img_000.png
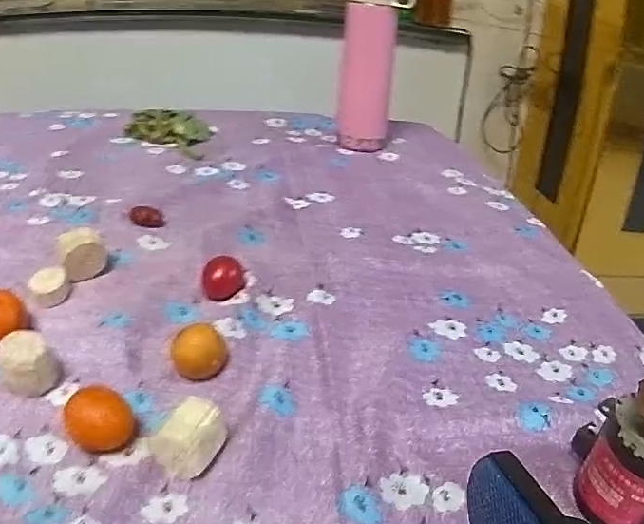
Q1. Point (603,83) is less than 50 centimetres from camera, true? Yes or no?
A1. No.

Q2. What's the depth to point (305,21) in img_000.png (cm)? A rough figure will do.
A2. 137 centimetres.

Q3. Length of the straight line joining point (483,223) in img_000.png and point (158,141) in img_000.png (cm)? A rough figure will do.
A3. 39 centimetres.

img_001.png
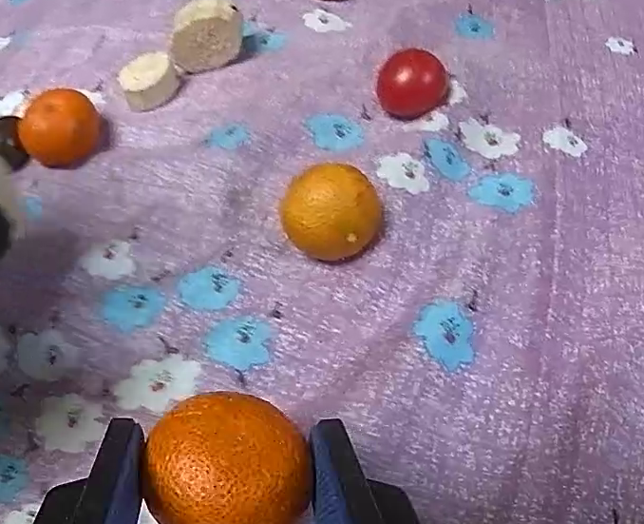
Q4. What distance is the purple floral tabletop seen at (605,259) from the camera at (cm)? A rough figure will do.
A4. 19 centimetres.

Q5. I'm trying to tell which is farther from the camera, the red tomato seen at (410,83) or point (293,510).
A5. The red tomato seen at (410,83).

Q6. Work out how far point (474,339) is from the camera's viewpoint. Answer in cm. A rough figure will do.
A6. 17 centimetres.

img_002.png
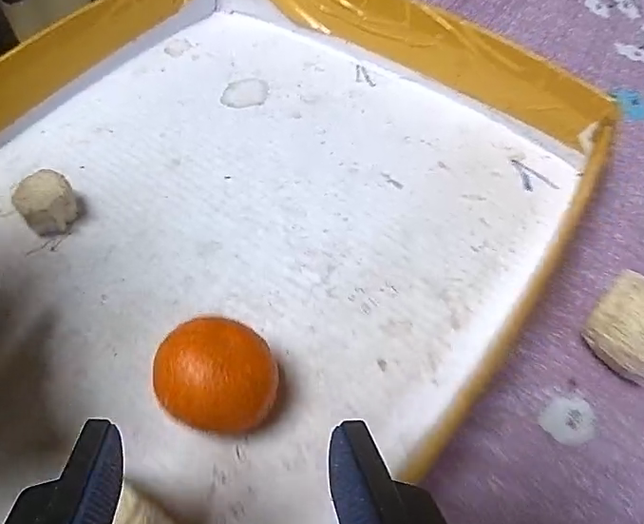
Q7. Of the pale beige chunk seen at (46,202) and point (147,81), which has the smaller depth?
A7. The pale beige chunk seen at (46,202).

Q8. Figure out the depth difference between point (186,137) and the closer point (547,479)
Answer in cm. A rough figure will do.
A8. 8 centimetres.

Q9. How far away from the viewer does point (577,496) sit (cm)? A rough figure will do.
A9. 16 centimetres.

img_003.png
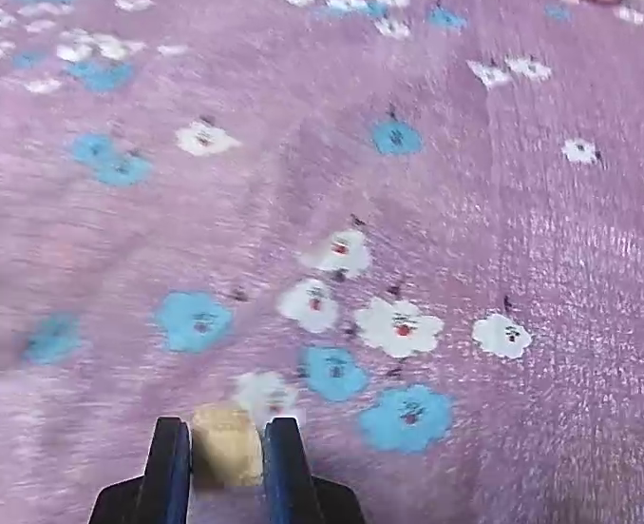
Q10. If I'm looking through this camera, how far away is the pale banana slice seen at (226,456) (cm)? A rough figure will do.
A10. 12 centimetres.

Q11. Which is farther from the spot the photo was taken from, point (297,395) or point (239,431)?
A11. Point (297,395).

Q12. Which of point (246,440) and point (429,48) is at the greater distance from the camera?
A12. Point (429,48).

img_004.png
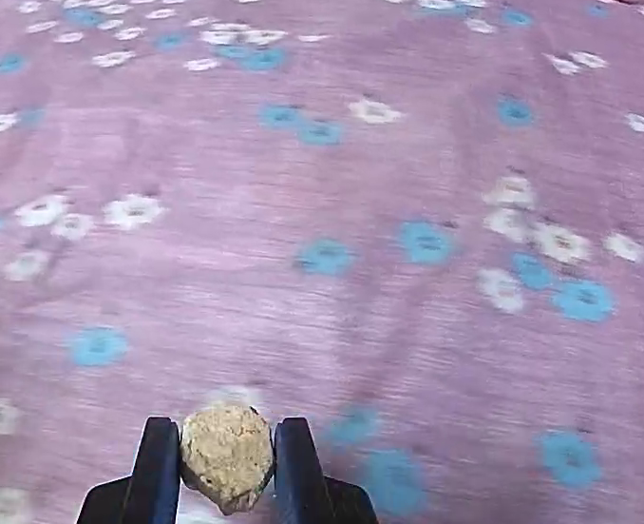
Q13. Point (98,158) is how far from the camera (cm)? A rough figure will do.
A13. 28 centimetres.

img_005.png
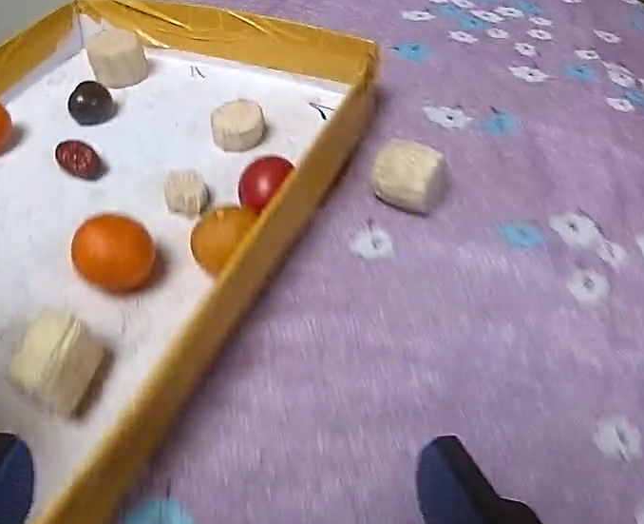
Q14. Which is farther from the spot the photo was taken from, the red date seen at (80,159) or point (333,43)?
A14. Point (333,43).

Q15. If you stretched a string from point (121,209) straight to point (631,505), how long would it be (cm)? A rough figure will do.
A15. 26 centimetres.

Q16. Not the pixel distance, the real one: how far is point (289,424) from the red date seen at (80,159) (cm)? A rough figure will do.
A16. 18 centimetres.

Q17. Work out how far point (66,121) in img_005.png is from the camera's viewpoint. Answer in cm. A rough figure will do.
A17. 32 centimetres.

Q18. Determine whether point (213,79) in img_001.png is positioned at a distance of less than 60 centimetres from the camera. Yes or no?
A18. Yes.

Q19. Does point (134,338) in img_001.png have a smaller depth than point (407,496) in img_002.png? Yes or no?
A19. No.

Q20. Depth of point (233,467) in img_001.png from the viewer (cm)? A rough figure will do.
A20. 10 centimetres.

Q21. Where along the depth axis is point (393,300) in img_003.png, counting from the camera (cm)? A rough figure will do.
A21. 19 centimetres.

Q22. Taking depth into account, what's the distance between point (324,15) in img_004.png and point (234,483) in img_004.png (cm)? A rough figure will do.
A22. 36 centimetres.

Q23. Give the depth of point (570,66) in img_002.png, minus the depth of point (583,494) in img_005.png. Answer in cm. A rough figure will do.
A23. 12 centimetres.

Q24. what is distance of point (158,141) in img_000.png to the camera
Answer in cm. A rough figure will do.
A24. 68 centimetres.

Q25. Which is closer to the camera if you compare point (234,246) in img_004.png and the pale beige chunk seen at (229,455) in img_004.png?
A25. The pale beige chunk seen at (229,455) in img_004.png.

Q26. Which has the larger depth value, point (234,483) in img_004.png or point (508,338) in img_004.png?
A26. Point (508,338) in img_004.png.

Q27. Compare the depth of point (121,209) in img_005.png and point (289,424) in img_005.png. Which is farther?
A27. Point (121,209) in img_005.png.

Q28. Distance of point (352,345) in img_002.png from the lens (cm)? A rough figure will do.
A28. 19 centimetres.

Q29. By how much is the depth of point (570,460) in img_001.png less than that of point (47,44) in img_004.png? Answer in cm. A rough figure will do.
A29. 23 centimetres.

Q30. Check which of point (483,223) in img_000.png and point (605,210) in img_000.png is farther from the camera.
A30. Point (605,210) in img_000.png.

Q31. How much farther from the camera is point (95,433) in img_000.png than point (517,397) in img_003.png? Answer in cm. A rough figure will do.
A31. 9 centimetres.

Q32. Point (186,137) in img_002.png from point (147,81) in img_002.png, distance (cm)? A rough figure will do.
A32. 5 centimetres.

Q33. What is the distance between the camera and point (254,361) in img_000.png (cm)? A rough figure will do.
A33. 34 centimetres.

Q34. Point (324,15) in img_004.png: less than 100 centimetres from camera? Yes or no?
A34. Yes.

